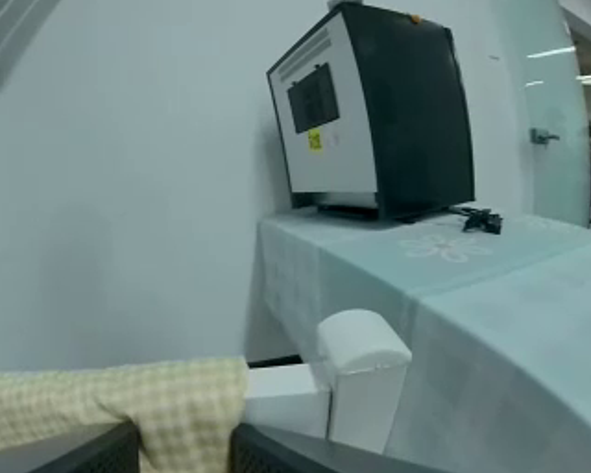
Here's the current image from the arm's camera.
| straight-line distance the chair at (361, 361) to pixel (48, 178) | 1.260 metres |
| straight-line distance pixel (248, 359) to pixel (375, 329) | 1.242 metres |
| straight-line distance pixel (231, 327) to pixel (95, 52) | 1.289 metres |
